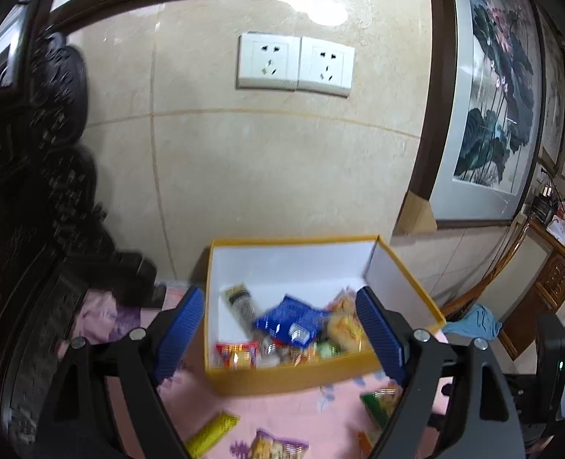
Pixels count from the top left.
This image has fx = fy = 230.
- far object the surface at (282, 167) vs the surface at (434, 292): the surface at (434, 292)
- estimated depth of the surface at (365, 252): 45cm
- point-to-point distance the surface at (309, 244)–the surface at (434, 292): 64cm
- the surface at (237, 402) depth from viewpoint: 25cm
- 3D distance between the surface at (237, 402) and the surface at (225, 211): 31cm
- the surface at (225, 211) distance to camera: 38cm
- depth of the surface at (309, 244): 41cm
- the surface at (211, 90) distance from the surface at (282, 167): 16cm
